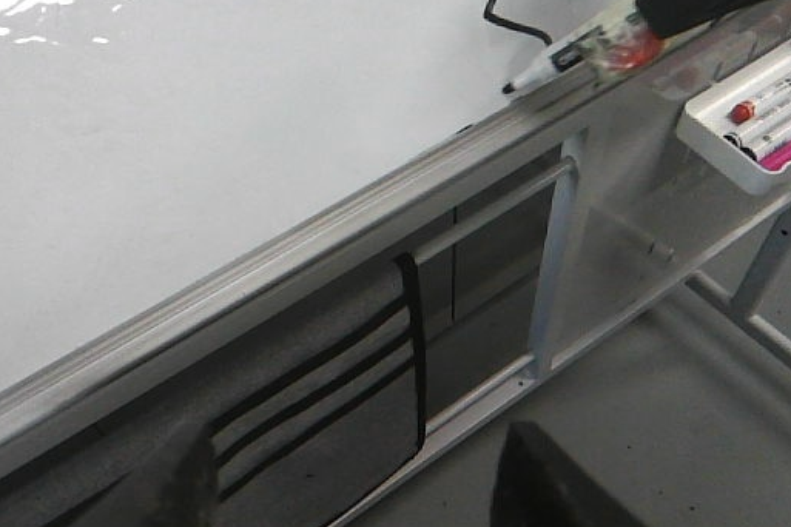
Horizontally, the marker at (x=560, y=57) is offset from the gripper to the right.
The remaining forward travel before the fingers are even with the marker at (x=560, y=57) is 26.8 centimeters.
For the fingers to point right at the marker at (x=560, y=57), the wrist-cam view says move up.
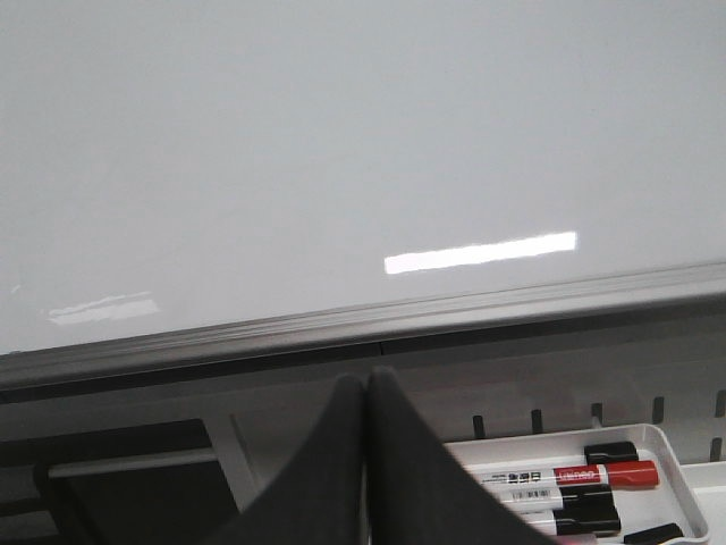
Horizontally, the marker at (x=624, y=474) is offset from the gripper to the right.
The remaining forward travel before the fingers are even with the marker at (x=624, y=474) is 19.2 centimeters.
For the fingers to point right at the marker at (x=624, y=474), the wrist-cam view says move down.
